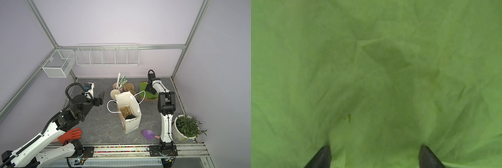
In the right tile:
Sighting down the gripper, is the green paper seen at (366,38) within 5 cm of that line?

No.

